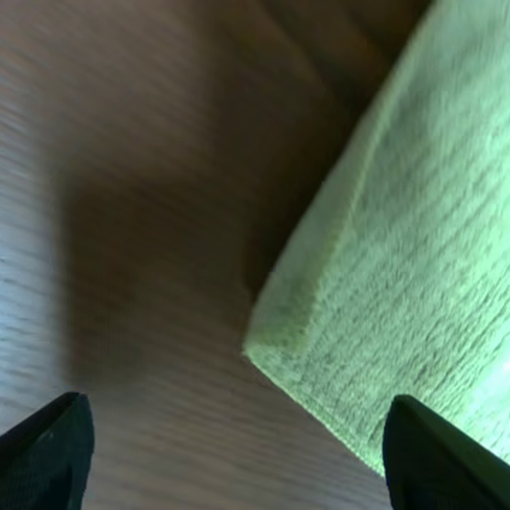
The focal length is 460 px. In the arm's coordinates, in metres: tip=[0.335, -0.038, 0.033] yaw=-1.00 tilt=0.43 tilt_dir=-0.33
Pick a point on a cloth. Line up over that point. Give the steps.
Cloth: pixel (475, 289)
Where the gripper would land: (180, 340)
Error right in the image ≈ 0.109 m
Error up in the image ≈ 0.007 m
Image right, in the arm's axes = (cos(yaw), sin(yaw)) = (cos(-1.00), sin(-1.00)) = (0.540, -0.841)
Image up, in the arm's axes = (-sin(yaw), cos(yaw)) = (0.841, 0.540)
Move = error right × image right + error up × image up = 0.109 × (0.540, -0.841) + 0.007 × (0.841, 0.540) = (0.065, -0.088) m
New position = tip + move = (0.335, -0.038) + (0.065, -0.088) = (0.400, -0.126) m
Length of the move = √(0.065² + (-0.088)²) = 0.109 m
Lined up to begin with (within 0.02 m)? 0.109 ≥ 0.02, so no
